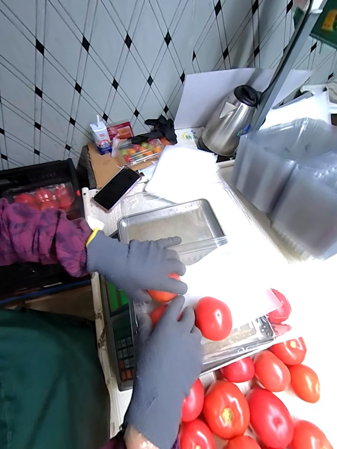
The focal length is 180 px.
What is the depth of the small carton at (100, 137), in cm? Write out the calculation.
Endpoints: (96, 115), (109, 153)
True size ≈ 14.3 cm
Size in pixels = √((109 - 96)² + (153 - 115)²) = 40 px
Depth = focal length · true size / size in pixels = 180 · 14.3 / 40 = 64.3 cm
